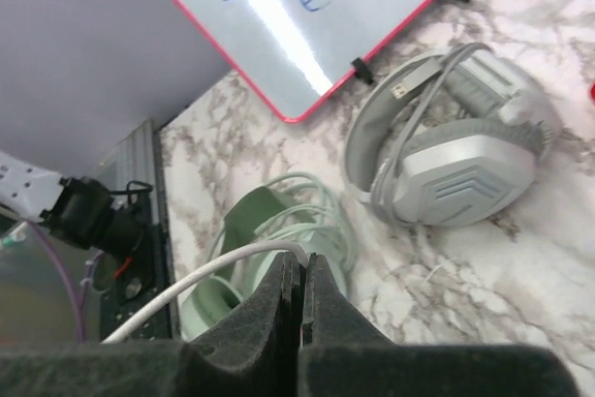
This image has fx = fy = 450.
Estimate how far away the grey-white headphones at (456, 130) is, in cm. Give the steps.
Real size ≈ 16.6 cm
Edge pixels: (382, 220), (513, 64)
Size in pixels = √((513 - 382)² + (220 - 64)²) = 204 px
Distance = focal length · real size / size in pixels = 450 · 16.6 / 204 = 36.6 cm
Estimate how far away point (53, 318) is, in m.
0.728
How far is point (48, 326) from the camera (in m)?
0.724
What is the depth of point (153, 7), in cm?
73.9
